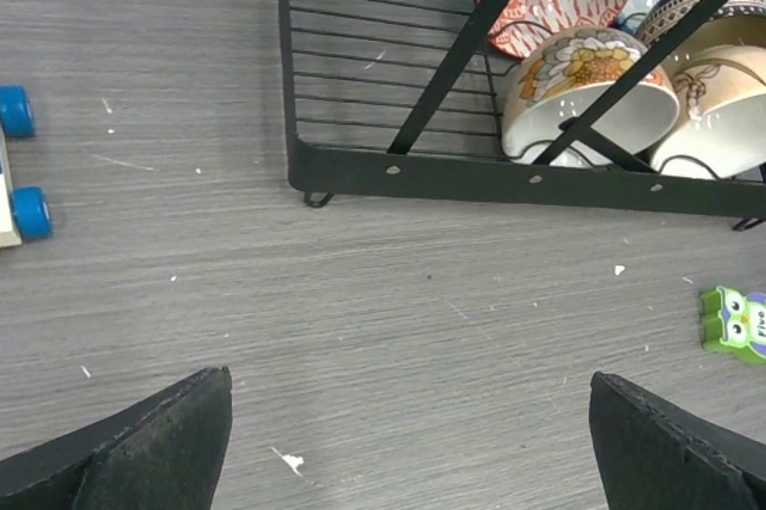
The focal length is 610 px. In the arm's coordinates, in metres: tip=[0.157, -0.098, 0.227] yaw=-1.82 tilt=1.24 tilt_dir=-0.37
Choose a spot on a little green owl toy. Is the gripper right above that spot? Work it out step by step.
Little green owl toy: pixel (744, 325)
Where the gripper would land: (285, 471)
Error right in the image: about 0.335 m
Error up in the image: about 0.117 m
Image right, in the arm's axes = (cos(yaw), sin(yaw)) = (cos(-1.82), sin(-1.82)) = (-0.247, -0.969)
Image up, in the arm's axes = (-sin(yaw), cos(yaw)) = (0.969, -0.247)
Move = error right * image right + error up * image up = 0.335 * (-0.247, -0.969) + 0.117 * (0.969, -0.247) = (0.031, -0.354) m
Goal = tip + move = (0.157, -0.098) + (0.031, -0.354) = (0.188, -0.452) m
Distance to move = sqrt(0.031^2 + (-0.354)^2) = 0.355 m
Lined up (within 0.02 m)? 0.355 >= 0.02, so no
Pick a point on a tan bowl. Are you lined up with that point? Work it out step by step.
Tan bowl: pixel (748, 94)
Where the gripper would land: (285, 471)
Error right in the image: about 0.261 m
Error up in the image: about 0.234 m
Image right, in the arm's axes = (cos(yaw), sin(yaw)) = (cos(-1.82), sin(-1.82)) = (-0.247, -0.969)
Image up, in the arm's axes = (-sin(yaw), cos(yaw)) = (0.969, -0.247)
Move = error right * image right + error up * image up = 0.261 * (-0.247, -0.969) + 0.234 * (0.969, -0.247) = (0.162, -0.311) m
Goal = tip + move = (0.157, -0.098) + (0.162, -0.311) = (0.319, -0.409) m
Distance to move = sqrt(0.162^2 + (-0.311)^2) = 0.351 m
Lined up (within 0.02 m)? 0.351 >= 0.02, so no
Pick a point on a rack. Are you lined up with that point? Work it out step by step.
Rack: pixel (395, 73)
Where the gripper would land: (285, 471)
Error right in the image: about 0.057 m
Error up in the image: about 0.285 m
Image right, in the arm's axes = (cos(yaw), sin(yaw)) = (cos(-1.82), sin(-1.82)) = (-0.247, -0.969)
Image up, in the arm's axes = (-sin(yaw), cos(yaw)) = (0.969, -0.247)
Move = error right * image right + error up * image up = 0.057 * (-0.247, -0.969) + 0.285 * (0.969, -0.247) = (0.262, -0.126) m
Goal = tip + move = (0.157, -0.098) + (0.262, -0.126) = (0.419, -0.224) m
Distance to move = sqrt(0.262^2 + (-0.126)^2) = 0.291 m
Lined up (within 0.02 m)? 0.291 >= 0.02, so no
